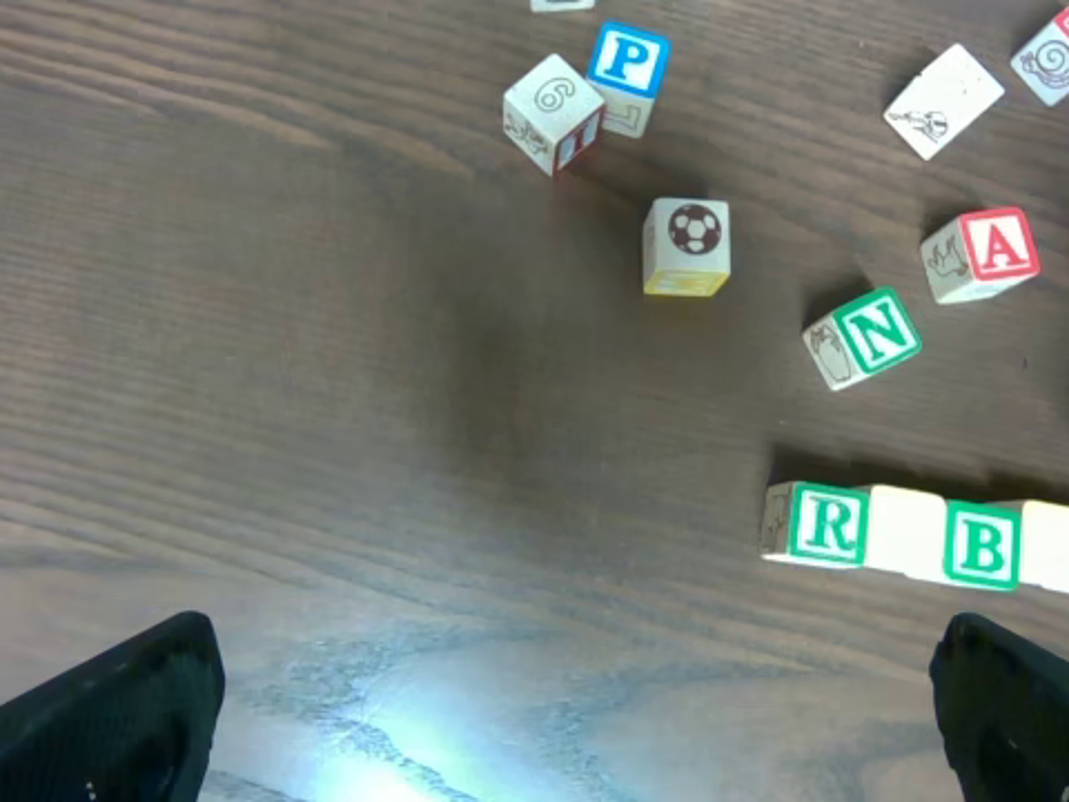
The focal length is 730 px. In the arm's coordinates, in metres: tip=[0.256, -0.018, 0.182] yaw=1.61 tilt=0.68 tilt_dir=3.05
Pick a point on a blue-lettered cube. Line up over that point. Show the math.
Blue-lettered cube: at (633, 52)
Where the gripper would land: (515, 592)
Gap right in the picture ≈ 0.041 m
Gap up in the picture ≈ 0.217 m
Picture right, in the arm's axes = (cos(yaw), sin(yaw)) = (cos(1.61), sin(1.61)) = (-0.039, 0.999)
Picture up, in the arm's axes = (-sin(yaw), cos(yaw)) = (-0.999, -0.039)
Move = gap right × picture right + gap up × picture up = 0.041 × (-0.039, 0.999) + 0.217 × (-0.999, -0.039) = (-0.218, 0.032) m
Goal = tip + move = (0.256, -0.018) + (-0.218, 0.032) = (0.038, 0.014) m
Distance to move = √((-0.218)² + 0.032²) = 0.220 m
Lined up to begin with (within 0.02 m)? 0.220 ≥ 0.02, so no
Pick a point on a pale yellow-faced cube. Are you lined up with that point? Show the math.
Pale yellow-faced cube: at (687, 223)
Where the gripper would land: (515, 592)
Gap right in the picture ≈ 0.062 m
Gap up in the picture ≈ 0.142 m
Picture right, in the arm's axes = (cos(yaw), sin(yaw)) = (cos(1.61), sin(1.61)) = (-0.039, 0.999)
Picture up, in the arm's axes = (-sin(yaw), cos(yaw)) = (-0.999, -0.039)
Move = gap right × picture right + gap up × picture up = 0.062 × (-0.039, 0.999) + 0.142 × (-0.999, -0.039) = (-0.144, 0.056) m
Goal = tip + move = (0.256, -0.018) + (-0.144, 0.056) = (0.112, 0.038) m
Distance to move = √((-0.144)² + 0.056²) = 0.155 m
Lined up (within 0.02 m)? 0.155 ≥ 0.02, so no
